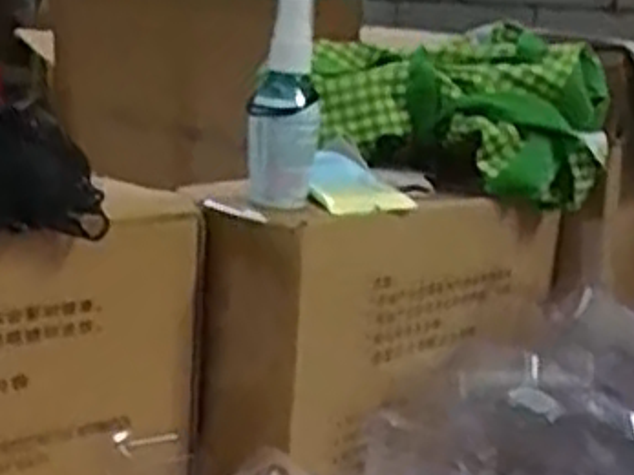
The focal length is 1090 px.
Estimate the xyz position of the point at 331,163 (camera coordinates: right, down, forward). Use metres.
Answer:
(0.009, -0.046, 0.683)

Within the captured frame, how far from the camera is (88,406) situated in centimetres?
57.8

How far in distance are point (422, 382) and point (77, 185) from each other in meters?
0.27

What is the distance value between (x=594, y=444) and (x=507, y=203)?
164mm

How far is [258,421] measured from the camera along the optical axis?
0.60m

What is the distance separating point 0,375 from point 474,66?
1.208 ft

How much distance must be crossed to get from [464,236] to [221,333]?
0.579 feet

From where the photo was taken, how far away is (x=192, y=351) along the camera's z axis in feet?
1.98

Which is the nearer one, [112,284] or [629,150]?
[112,284]

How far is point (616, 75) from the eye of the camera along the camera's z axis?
760 mm

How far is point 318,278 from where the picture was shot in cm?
59.5

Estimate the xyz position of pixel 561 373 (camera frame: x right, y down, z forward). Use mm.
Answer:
(146, 81, 648)

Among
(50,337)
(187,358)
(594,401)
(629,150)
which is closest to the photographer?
(50,337)

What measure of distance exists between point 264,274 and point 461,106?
18.8 cm

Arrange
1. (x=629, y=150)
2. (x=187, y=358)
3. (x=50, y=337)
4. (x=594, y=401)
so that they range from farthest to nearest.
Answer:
(x=629, y=150) > (x=594, y=401) > (x=187, y=358) > (x=50, y=337)

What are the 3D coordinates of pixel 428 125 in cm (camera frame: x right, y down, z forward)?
(7.6, -7.7, 74.6)

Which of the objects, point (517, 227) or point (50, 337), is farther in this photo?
point (517, 227)

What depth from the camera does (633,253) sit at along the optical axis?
0.79 meters

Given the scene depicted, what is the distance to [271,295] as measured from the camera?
61.0 centimetres

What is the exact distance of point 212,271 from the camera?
1.990ft

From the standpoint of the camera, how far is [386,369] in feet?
2.14

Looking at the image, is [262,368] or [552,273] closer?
[262,368]

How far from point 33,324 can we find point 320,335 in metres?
0.16
